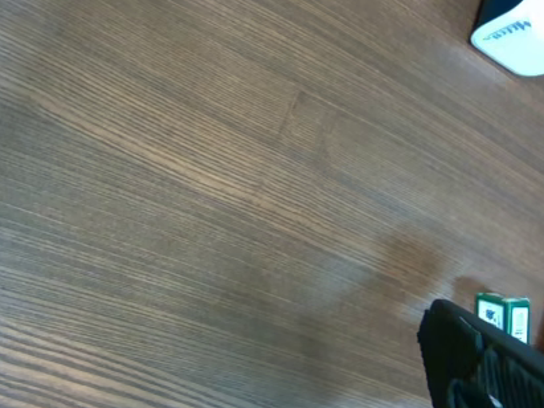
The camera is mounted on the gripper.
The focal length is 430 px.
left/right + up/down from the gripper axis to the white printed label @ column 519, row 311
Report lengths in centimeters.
You'd move 25.7 centimeters right and 18.6 centimeters down.
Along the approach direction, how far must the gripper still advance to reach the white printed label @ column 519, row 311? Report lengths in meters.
Around 0.195 meters forward.
